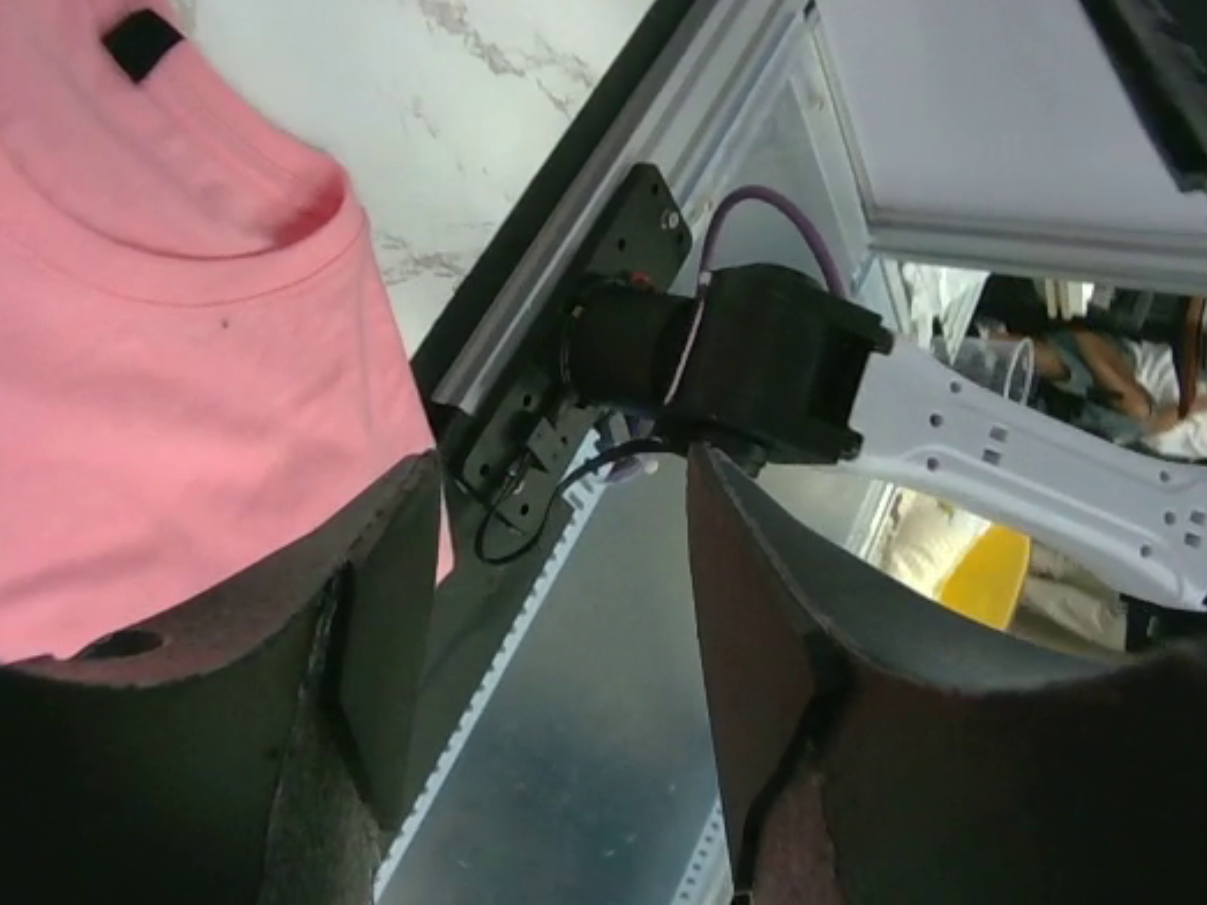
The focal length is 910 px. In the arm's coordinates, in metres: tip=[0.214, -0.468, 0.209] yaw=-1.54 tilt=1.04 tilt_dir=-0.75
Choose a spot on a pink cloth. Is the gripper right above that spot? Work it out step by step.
Pink cloth: at (111, 368)
Going straight down, the gripper lands at: (68, 325)
Error right in the picture ≈ 0.012 m
Error up in the picture ≈ -0.015 m
Picture right, in the arm's axes = (cos(yaw), sin(yaw)) = (cos(-1.54), sin(-1.54)) = (0.031, -1.000)
Picture up, in the arm's axes = (-sin(yaw), cos(yaw)) = (1.000, 0.031)
Move = error right × picture right + error up × picture up = 0.012 × (0.031, -1.000) + (-0.015) × (1.000, 0.031) = (-0.015, -0.012) m
Goal = tip + move = (0.214, -0.468) + (-0.015, -0.012) = (0.199, -0.480) m
Length of the move = √((-0.015)² + (-0.012)²) = 0.019 m
Lined up (within 0.02 m)? 0.019 < 0.02, so yes
